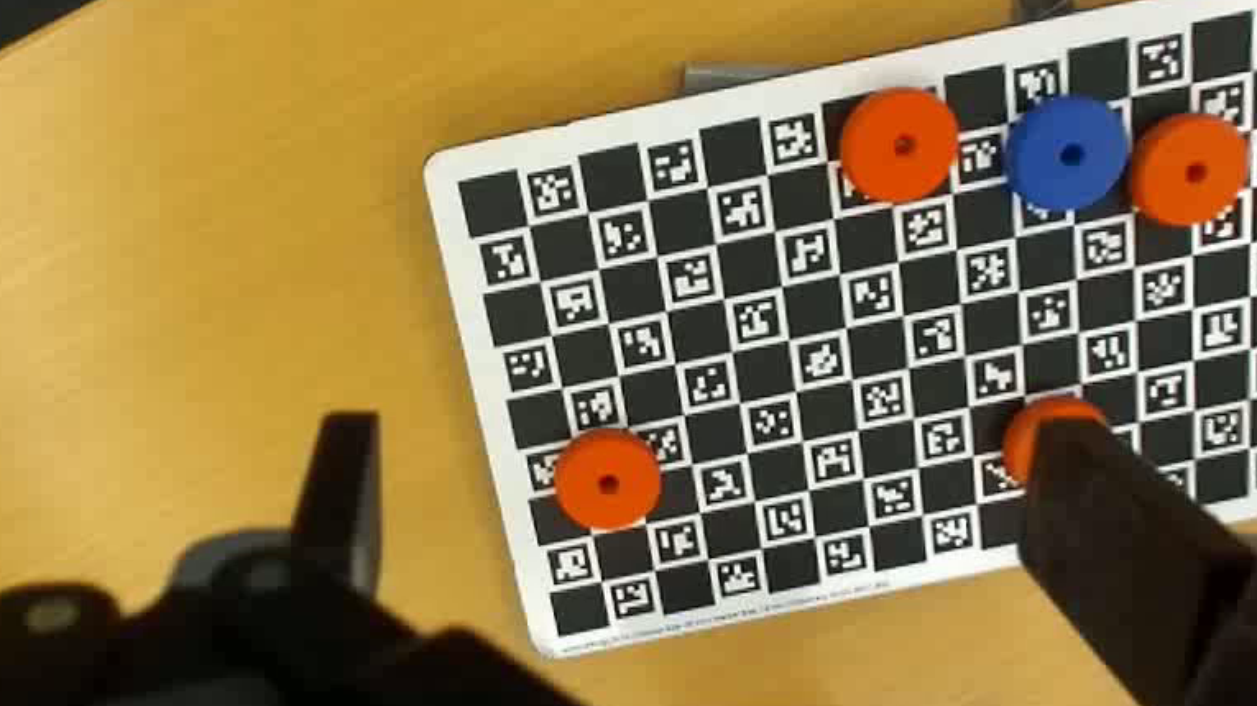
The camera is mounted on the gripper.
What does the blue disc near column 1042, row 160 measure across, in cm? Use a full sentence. The span of the blue disc near column 1042, row 160 from edge to edge is 3.8 cm.
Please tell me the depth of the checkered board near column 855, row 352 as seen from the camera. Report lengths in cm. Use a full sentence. The estimated depth of the checkered board near column 855, row 352 from the camera is 41.6 cm.
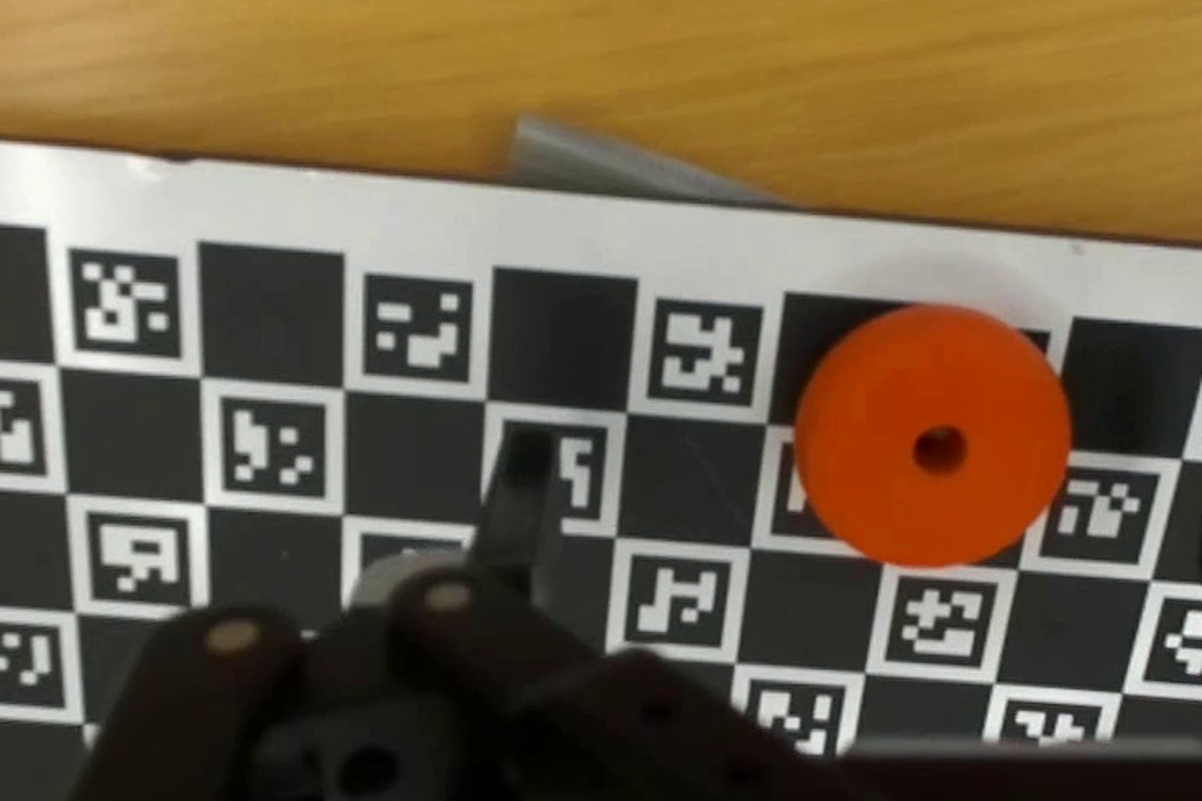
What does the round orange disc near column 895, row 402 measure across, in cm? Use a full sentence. The span of the round orange disc near column 895, row 402 from edge to edge is 3.7 cm.
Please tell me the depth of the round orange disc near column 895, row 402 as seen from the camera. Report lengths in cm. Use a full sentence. The estimated depth of the round orange disc near column 895, row 402 from the camera is 15.9 cm.
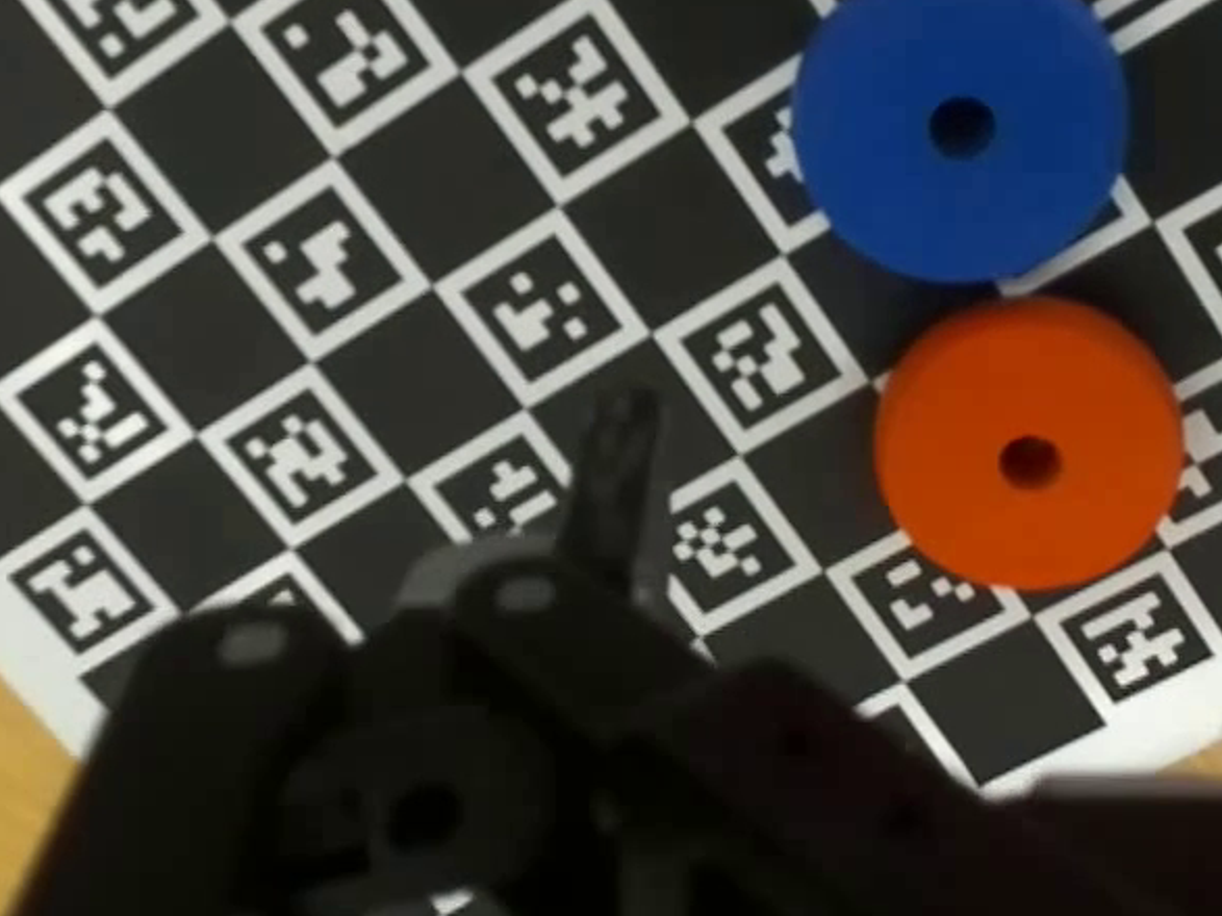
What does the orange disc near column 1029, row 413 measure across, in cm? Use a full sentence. The span of the orange disc near column 1029, row 413 from edge to edge is 3.7 cm.
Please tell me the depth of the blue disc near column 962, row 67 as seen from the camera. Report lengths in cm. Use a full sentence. The estimated depth of the blue disc near column 962, row 67 from the camera is 16.8 cm.
